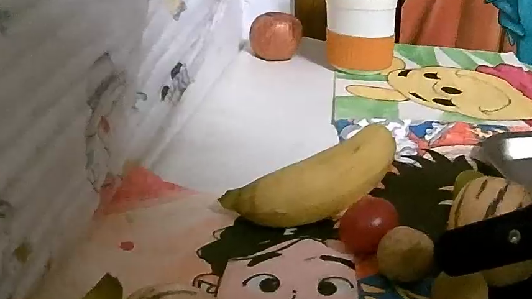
Question: From the viewpoint of the camera, is the orange-and-white jar to the right or left of the apple?
Answer: right

Question: Is the apple over 3 cm wide? Reply YES or NO.
Answer: YES

